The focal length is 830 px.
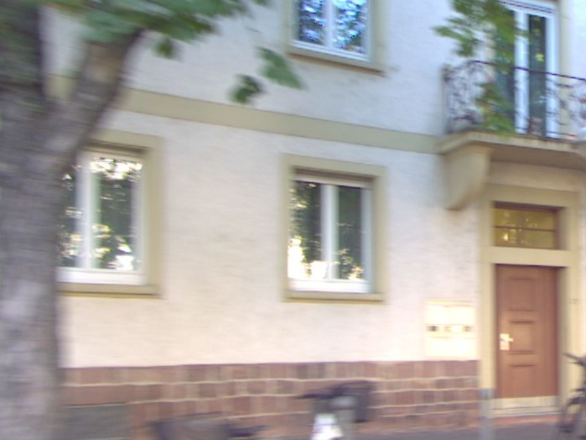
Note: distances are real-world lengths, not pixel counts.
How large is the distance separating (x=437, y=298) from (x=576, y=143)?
119 inches

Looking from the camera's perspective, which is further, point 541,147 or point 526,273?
point 526,273

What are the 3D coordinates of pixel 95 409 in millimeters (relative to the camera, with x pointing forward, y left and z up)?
(9665, 2135, -2025)

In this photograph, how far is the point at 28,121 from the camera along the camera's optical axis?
245 inches

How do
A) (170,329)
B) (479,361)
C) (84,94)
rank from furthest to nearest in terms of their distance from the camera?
1. (479,361)
2. (170,329)
3. (84,94)

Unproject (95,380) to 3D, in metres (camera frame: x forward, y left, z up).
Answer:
(9.64, 2.11, -1.71)

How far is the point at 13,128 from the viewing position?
6218mm

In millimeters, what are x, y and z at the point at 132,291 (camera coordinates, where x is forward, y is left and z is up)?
(9973, 1775, -807)

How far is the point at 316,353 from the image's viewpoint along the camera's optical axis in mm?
10794

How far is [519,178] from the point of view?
39.9 ft

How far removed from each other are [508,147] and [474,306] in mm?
2232

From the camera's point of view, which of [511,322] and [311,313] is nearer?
[311,313]

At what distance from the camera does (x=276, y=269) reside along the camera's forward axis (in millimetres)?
10766

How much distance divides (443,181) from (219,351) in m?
3.91

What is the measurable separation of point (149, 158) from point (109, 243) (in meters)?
1.13

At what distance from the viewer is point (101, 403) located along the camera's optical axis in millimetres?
9696

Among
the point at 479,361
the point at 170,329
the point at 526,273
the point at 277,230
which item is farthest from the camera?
the point at 526,273

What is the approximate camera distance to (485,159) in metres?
12.0

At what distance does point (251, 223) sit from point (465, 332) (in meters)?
3.39

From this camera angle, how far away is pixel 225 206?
34.8 feet

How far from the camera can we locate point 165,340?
397 inches

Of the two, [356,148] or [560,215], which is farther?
[560,215]

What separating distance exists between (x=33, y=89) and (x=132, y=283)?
393cm
